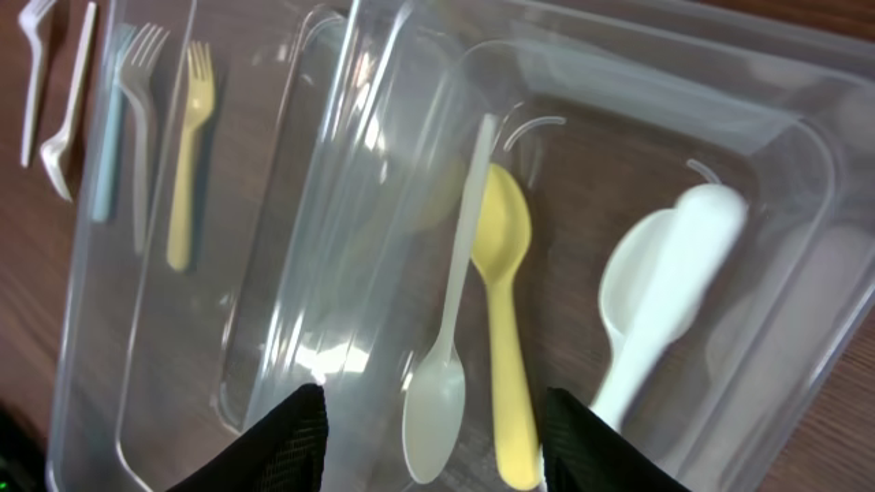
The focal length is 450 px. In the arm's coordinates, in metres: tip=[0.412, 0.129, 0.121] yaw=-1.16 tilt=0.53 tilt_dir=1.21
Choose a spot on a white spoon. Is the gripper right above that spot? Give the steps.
White spoon: at (673, 250)
Where the gripper would land: (540, 299)
Gap right in the image ~ 0.056 m
Gap up in the image ~ 0.027 m
Image right, in the arm's axes = (cos(yaw), sin(yaw)) = (cos(-1.16), sin(-1.16)) = (0.399, -0.917)
Image up, in the arm's axes = (-sin(yaw), cos(yaw)) = (0.917, 0.399)
Move = gap right * image right + gap up * image up = 0.056 * (0.399, -0.917) + 0.027 * (0.917, 0.399) = (0.047, -0.041) m
Goal = tip + move = (0.412, 0.129) + (0.047, -0.041) = (0.459, 0.088) m
Distance to move = sqrt(0.047**2 + (-0.041)**2) = 0.062 m
Lined up (within 0.02 m)? 0.062 >= 0.02, so no
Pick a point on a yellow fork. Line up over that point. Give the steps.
Yellow fork: at (201, 88)
Where the gripper would land: (540, 299)
Gap right in the image ~ -0.232 m
Gap up in the image ~ 0.128 m
Image right, in the arm's axes = (cos(yaw), sin(yaw)) = (cos(-1.16), sin(-1.16)) = (0.399, -0.917)
Image up, in the arm's axes = (-sin(yaw), cos(yaw)) = (0.917, 0.399)
Move = gap right * image right + gap up * image up = -0.232 * (0.399, -0.917) + 0.128 * (0.917, 0.399) = (0.025, 0.264) m
Goal = tip + move = (0.412, 0.129) + (0.025, 0.264) = (0.437, 0.393) m
Distance to move = sqrt(0.025**2 + 0.264**2) = 0.265 m
Already lined up (within 0.02 m)? 0.265 >= 0.02, so no
